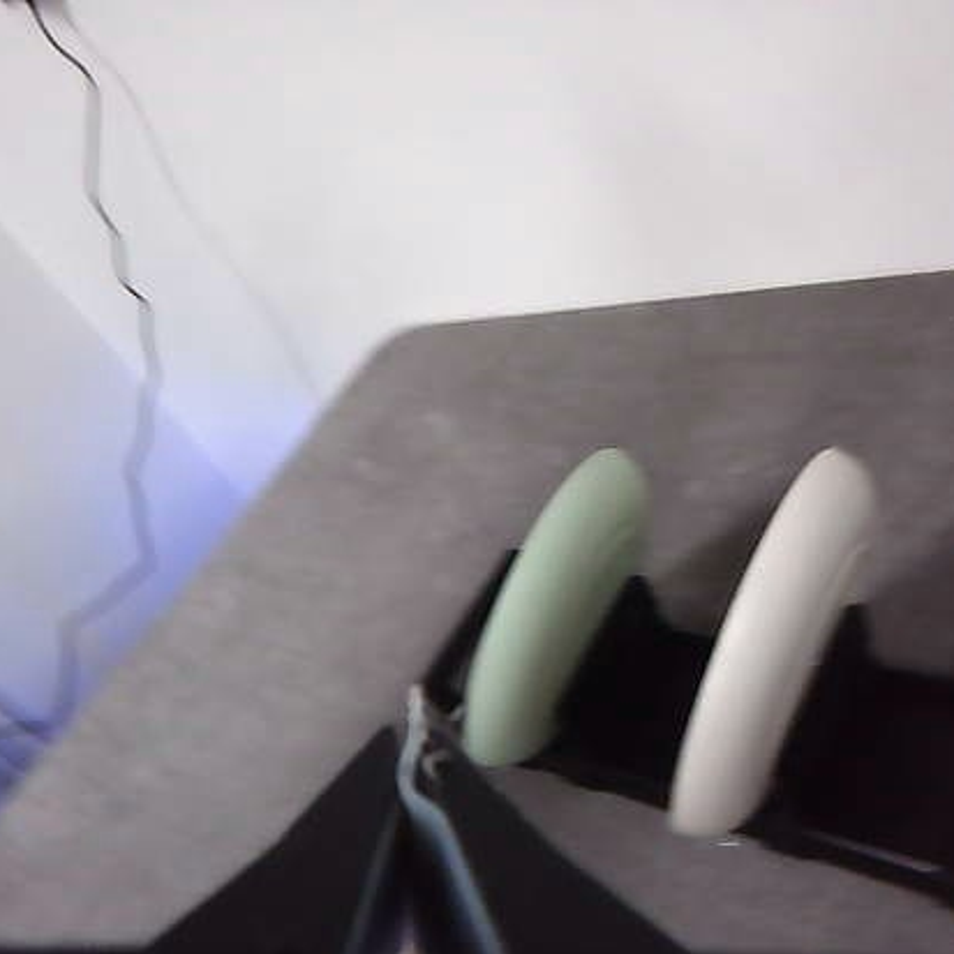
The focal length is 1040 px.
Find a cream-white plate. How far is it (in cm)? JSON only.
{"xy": [774, 636], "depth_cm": 43.9}
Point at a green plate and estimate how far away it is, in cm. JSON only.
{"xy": [555, 604], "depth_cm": 55.1}
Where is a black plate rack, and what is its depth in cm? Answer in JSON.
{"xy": [881, 728], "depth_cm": 56.0}
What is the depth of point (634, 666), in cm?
66.2
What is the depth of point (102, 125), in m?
1.150
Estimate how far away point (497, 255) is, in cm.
101.1
